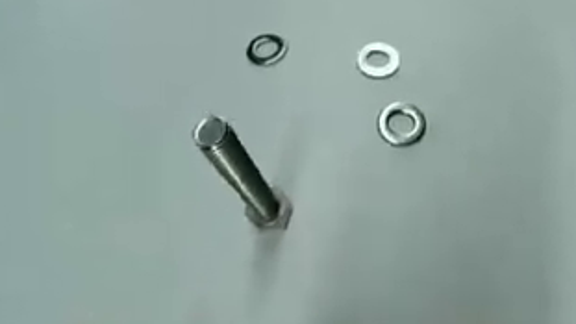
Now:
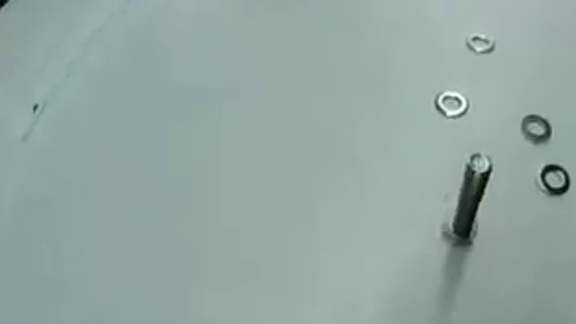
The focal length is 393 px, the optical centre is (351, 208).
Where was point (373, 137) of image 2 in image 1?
[180, 111]
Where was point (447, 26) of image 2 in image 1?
out of view
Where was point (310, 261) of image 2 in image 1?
[118, 276]
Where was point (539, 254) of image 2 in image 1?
[394, 233]
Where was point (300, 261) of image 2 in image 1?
[110, 278]
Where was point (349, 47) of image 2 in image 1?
[167, 8]
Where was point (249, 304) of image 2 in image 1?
out of view
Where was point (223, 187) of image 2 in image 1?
[41, 201]
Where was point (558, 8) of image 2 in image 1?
out of view
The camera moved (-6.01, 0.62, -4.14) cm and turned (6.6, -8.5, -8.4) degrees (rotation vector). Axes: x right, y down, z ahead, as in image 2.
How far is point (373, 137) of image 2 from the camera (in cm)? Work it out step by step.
Match in image 1: (180, 111)
Lens distortion: too large to triangulate
Depth ≈ 22.2 cm
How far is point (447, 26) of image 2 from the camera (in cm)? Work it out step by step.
Match in image 1: out of view, so can't triangulate
Depth ≈ 26.0 cm
